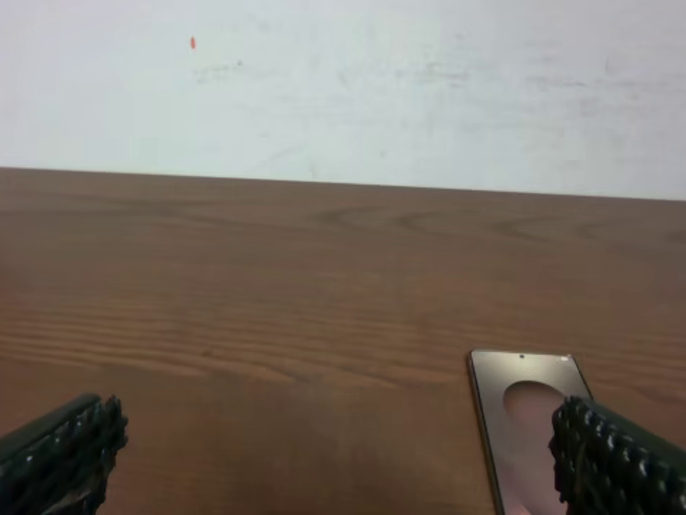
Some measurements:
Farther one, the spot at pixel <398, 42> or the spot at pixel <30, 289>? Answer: the spot at pixel <398, 42>
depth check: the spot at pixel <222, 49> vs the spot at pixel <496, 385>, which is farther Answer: the spot at pixel <222, 49>
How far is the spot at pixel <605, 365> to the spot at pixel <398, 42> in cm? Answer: 39.5 cm
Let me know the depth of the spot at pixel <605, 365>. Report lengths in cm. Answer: 34.4 cm
